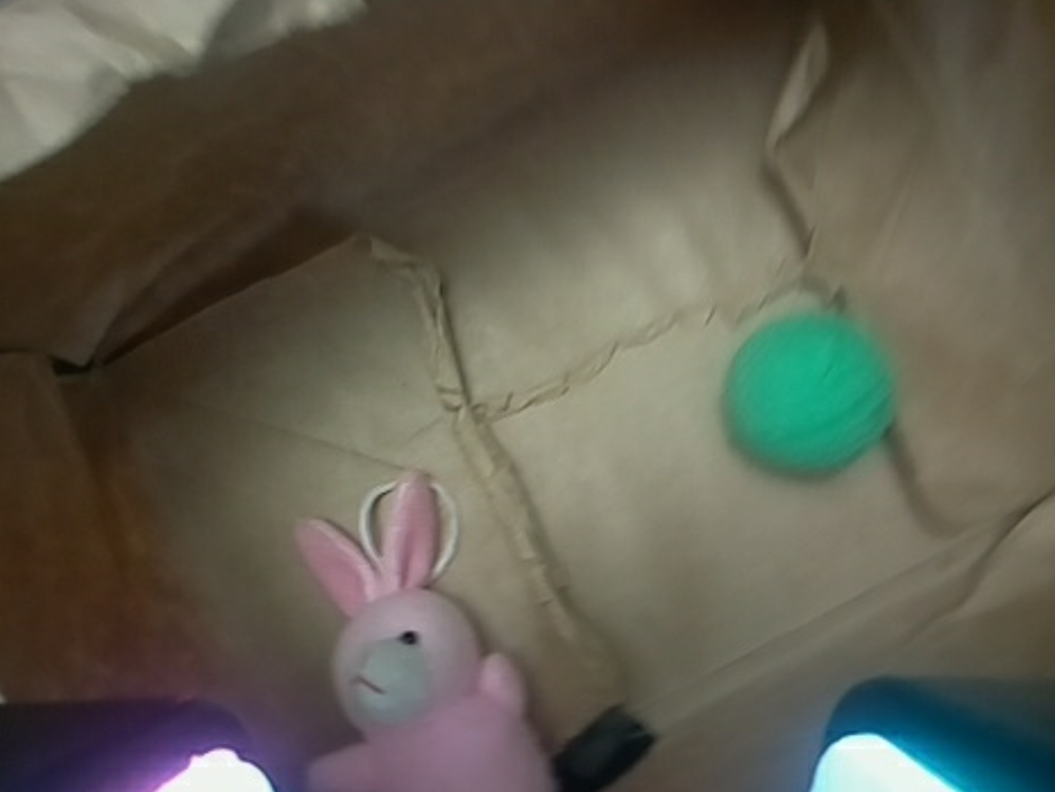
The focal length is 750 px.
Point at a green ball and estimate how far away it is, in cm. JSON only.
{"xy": [808, 384], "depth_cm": 17.8}
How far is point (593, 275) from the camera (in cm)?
21.0
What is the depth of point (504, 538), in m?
0.206
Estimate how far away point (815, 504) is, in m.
0.210
